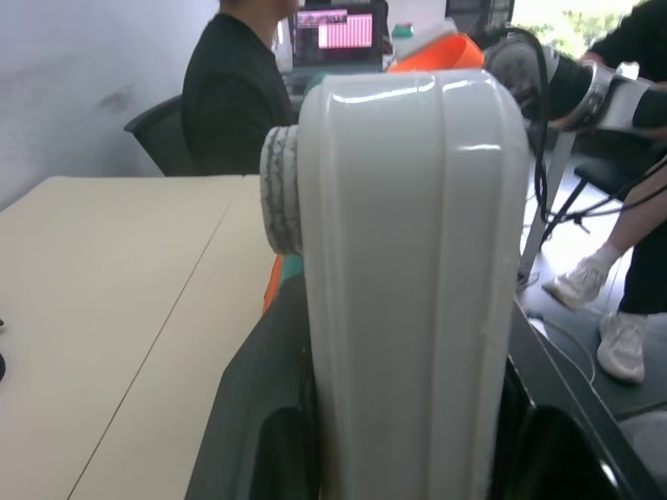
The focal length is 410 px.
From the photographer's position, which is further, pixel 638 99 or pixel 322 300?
pixel 638 99

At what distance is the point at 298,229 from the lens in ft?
0.210

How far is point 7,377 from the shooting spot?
390 millimetres

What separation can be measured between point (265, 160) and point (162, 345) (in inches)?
16.10

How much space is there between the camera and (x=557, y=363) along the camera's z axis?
2.43 inches

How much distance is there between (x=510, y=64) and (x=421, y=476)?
0.357m

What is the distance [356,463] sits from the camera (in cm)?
6.3

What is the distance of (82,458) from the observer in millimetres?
325

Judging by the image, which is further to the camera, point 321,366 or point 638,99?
point 638,99

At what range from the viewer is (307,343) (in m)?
0.065

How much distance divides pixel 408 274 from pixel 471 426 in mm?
25

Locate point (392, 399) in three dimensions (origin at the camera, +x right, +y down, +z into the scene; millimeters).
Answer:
(8, 21, 59)

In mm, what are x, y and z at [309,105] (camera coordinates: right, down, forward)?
(-4, -22, 61)

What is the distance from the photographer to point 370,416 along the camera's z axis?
0.060 m

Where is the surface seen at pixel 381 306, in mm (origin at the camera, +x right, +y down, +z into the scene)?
(7, 8, 57)

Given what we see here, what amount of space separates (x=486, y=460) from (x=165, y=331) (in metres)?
0.433

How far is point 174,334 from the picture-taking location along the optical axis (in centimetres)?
43.5

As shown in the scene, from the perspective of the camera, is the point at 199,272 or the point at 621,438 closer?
the point at 621,438

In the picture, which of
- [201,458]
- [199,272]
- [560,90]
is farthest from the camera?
[199,272]

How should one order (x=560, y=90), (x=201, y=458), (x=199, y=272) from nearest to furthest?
(x=201, y=458) → (x=560, y=90) → (x=199, y=272)

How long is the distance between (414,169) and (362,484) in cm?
4.9

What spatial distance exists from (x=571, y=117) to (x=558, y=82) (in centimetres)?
3.7

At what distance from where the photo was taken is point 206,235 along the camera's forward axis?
1.996 ft
